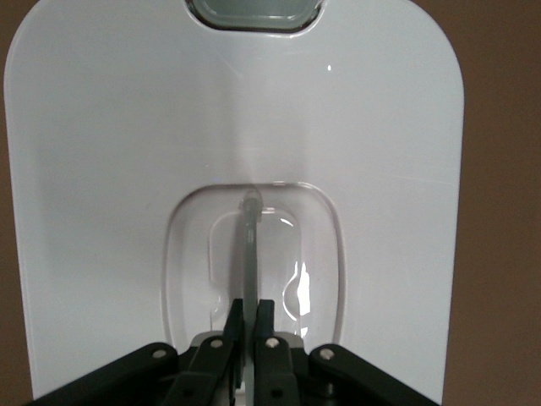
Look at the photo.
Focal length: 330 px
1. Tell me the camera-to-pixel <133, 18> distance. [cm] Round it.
The depth is 15 centimetres.
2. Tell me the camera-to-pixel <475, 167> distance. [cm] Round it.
The depth is 22 centimetres.
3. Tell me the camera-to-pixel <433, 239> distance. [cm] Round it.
The depth is 18 centimetres.
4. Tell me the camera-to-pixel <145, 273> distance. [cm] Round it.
The depth is 16 centimetres.
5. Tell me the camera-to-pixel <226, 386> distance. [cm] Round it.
The depth is 10 centimetres.
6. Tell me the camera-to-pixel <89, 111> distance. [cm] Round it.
The depth is 15 centimetres.
